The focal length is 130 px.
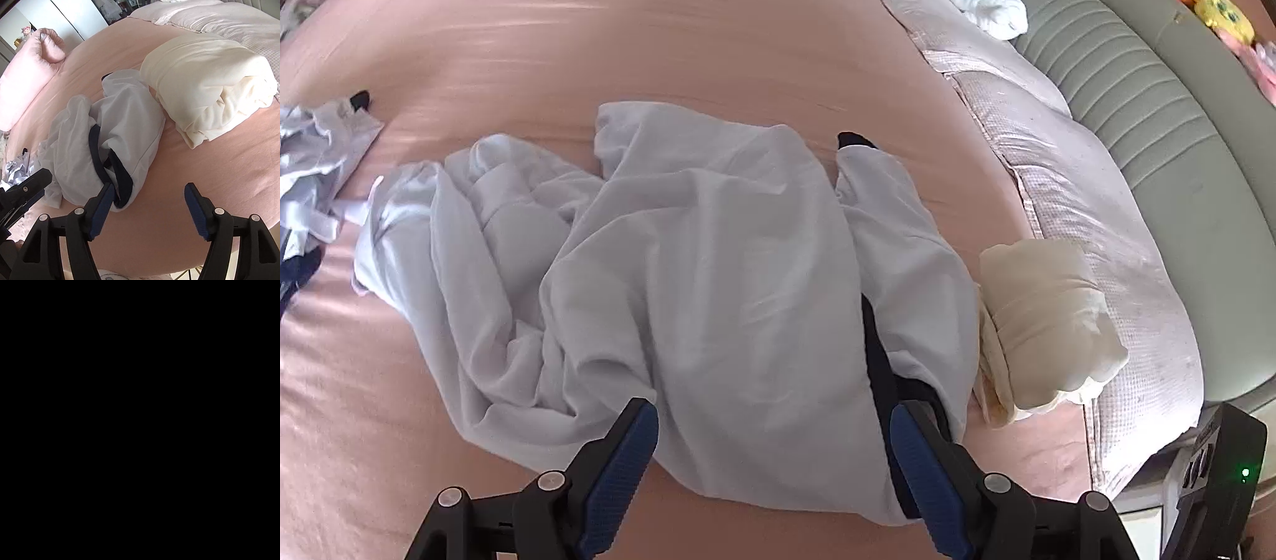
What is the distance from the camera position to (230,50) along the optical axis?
0.087 meters

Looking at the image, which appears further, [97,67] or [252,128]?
[97,67]

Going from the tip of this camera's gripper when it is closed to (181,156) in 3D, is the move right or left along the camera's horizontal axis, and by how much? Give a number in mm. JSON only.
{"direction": "right", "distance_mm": 38}

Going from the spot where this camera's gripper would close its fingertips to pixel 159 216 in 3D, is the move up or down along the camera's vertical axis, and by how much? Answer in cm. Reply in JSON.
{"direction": "down", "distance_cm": 4.2}

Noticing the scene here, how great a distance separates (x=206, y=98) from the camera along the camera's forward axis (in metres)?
0.092

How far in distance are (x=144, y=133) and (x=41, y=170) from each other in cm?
11.8

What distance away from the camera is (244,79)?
0.085 m

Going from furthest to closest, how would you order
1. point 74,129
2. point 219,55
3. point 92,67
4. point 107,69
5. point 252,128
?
1. point 92,67
2. point 107,69
3. point 74,129
4. point 252,128
5. point 219,55

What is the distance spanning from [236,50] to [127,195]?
183mm

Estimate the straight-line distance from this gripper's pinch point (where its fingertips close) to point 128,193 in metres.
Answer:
0.024

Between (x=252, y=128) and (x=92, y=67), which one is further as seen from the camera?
(x=92, y=67)

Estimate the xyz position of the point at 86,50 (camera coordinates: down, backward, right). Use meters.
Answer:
(-0.488, -0.577, -0.294)

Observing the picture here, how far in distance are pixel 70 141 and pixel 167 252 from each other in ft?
0.649

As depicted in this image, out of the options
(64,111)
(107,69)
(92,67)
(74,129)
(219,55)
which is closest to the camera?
(219,55)

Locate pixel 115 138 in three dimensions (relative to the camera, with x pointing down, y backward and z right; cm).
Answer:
(-0.2, -14.9, -2.7)

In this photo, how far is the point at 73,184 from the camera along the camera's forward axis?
16.1cm

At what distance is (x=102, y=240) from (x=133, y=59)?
39.6cm

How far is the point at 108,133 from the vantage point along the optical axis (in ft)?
0.545

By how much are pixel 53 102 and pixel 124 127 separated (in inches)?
17.80

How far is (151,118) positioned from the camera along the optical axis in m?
0.156

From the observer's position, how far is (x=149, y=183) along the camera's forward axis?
0.158 m

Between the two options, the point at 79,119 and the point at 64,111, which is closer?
the point at 79,119

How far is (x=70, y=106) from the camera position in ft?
0.743

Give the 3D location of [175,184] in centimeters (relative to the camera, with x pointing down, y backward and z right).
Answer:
(5.0, -14.4, 3.9)

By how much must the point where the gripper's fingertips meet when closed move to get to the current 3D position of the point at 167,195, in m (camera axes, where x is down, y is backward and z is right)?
(0.017, -0.018, 0.020)

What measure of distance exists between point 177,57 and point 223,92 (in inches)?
2.08

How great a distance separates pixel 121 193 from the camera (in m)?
0.128
